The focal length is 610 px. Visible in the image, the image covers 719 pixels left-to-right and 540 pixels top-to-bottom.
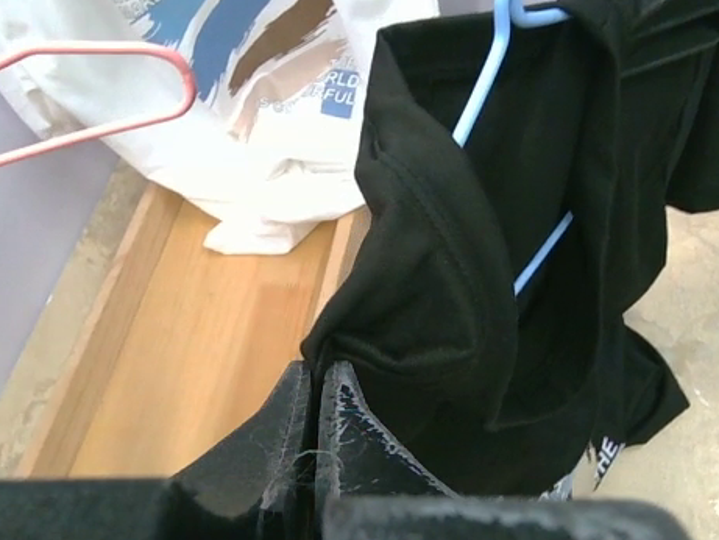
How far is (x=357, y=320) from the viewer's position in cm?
15.3

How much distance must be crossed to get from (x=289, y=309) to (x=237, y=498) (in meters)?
0.521

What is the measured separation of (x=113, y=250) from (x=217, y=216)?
133 mm

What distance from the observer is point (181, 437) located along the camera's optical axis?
537 mm

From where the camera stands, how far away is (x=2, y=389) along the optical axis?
1.991ft

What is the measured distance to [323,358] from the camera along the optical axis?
0.147m

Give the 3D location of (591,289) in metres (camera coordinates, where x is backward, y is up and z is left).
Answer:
(-0.262, -0.008, -0.100)

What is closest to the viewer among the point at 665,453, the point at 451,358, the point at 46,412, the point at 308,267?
the point at 451,358

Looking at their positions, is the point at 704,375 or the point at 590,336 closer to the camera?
the point at 590,336

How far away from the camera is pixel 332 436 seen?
95 millimetres

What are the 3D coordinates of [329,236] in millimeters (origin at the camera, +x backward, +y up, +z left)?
(-620, 34, 30)

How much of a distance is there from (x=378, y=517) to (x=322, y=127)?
1.972 ft

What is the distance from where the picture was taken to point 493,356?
16.4 centimetres

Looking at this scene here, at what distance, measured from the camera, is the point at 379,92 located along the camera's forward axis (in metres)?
0.169

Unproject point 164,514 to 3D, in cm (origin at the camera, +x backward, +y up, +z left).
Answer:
(-3.5, -1.4, 1.1)

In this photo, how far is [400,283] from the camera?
153 millimetres

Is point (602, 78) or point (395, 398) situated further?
point (602, 78)

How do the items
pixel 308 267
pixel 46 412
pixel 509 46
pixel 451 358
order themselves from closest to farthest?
pixel 451 358
pixel 509 46
pixel 46 412
pixel 308 267

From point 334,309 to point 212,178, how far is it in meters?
0.528

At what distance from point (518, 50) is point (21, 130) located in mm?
581

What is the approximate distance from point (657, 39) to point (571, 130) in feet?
0.172

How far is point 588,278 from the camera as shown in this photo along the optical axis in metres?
0.260

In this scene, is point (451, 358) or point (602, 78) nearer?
point (451, 358)
